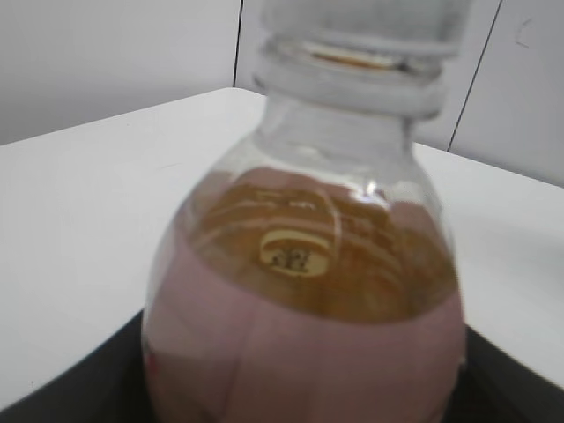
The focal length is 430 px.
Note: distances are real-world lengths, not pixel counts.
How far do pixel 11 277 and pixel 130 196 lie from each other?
0.13 m

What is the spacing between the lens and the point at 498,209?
0.50m

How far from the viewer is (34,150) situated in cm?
45.5

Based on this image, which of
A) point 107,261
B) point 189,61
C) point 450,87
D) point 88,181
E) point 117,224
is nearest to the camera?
point 107,261

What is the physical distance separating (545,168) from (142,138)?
533 millimetres

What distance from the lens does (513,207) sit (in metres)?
0.51

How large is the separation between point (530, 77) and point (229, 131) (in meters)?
0.40

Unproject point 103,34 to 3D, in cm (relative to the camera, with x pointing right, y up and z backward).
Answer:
(-23.3, 21.1, -57.0)

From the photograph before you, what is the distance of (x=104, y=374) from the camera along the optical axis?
7.6cm

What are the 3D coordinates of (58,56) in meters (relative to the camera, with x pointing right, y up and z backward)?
(-0.274, 0.172, -0.537)

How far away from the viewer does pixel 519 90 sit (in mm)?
578

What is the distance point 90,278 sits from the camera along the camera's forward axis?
0.30m

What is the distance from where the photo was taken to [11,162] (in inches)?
16.77

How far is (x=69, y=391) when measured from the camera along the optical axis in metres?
0.07

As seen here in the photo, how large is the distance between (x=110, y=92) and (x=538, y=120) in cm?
58.5

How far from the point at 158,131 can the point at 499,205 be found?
0.42 meters

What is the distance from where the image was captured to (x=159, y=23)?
2.056ft

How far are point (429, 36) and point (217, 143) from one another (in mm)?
318

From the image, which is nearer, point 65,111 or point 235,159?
point 235,159

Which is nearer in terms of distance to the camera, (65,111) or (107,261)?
(107,261)

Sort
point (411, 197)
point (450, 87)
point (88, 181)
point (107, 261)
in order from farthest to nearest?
point (450, 87) → point (411, 197) → point (88, 181) → point (107, 261)

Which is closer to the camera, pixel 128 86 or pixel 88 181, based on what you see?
pixel 88 181

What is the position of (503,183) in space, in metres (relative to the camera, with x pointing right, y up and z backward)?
(0.287, 0.017, -0.566)
